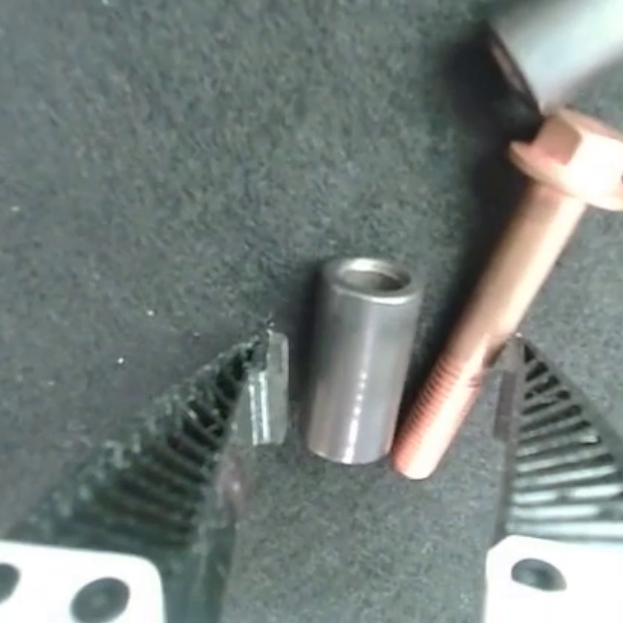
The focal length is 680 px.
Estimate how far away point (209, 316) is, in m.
0.141
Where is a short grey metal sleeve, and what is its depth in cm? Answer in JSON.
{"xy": [363, 360], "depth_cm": 12.8}
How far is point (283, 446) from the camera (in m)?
0.152
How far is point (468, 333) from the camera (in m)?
0.135
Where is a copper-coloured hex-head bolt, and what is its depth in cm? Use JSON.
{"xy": [516, 297], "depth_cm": 12.9}
